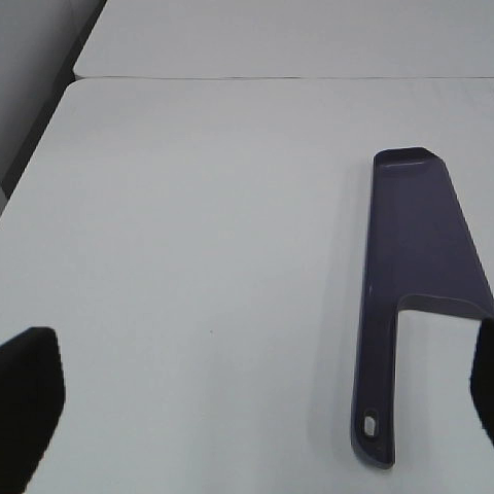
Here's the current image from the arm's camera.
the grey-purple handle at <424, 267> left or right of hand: Right
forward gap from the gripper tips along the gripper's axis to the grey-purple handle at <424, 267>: 32 centimeters
